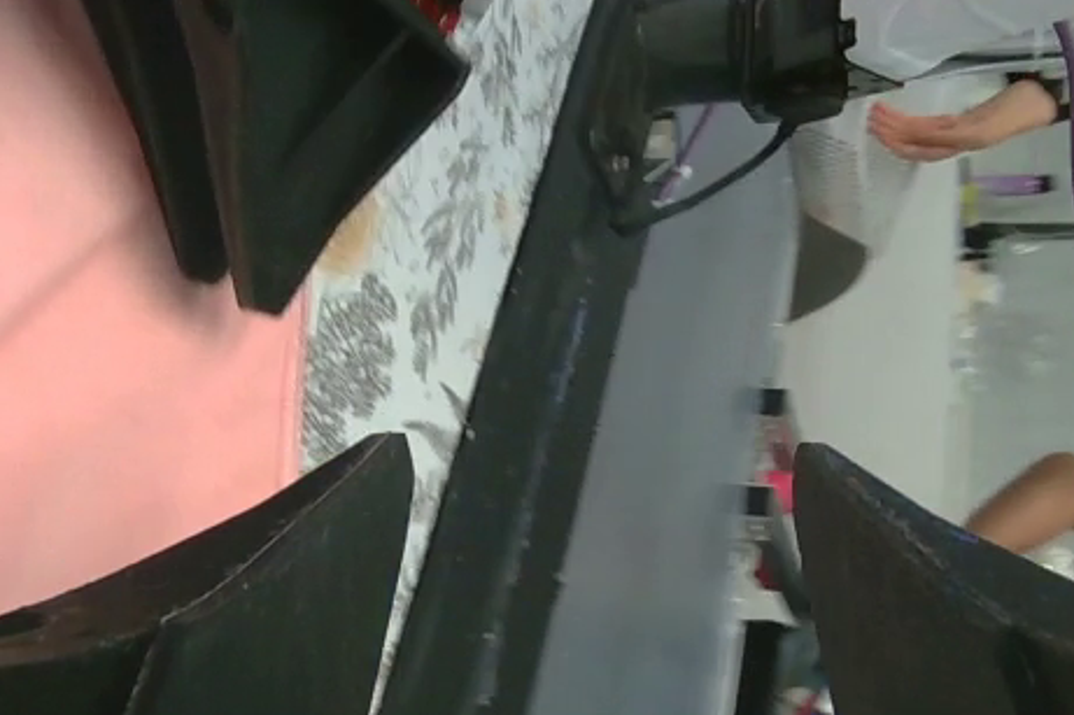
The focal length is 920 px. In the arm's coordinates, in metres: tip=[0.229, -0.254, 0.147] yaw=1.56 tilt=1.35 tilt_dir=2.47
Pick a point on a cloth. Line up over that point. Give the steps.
Cloth: at (82, 408)
Going straight down, the gripper lands at: (34, 429)
Error right in the image ≈ 0.012 m
Error up in the image ≈ 0.004 m
Image right, in the arm's axes = (cos(yaw), sin(yaw)) = (cos(1.56), sin(1.56)) = (0.011, 1.000)
Image up, in the arm's axes = (-sin(yaw), cos(yaw)) = (-1.000, 0.011)
Move = error right · image right + error up · image up = 0.012 · (0.011, 1.000) + 0.004 · (-1.000, 0.011) = (-0.004, 0.012) m
Goal = tip + move = (0.229, -0.254) + (-0.004, 0.012) = (0.225, -0.242) m
Distance to move = √((-0.004)² + 0.012²) = 0.013 m
Lined up before moving (within 0.02 m)? 0.013 < 0.02, so yes
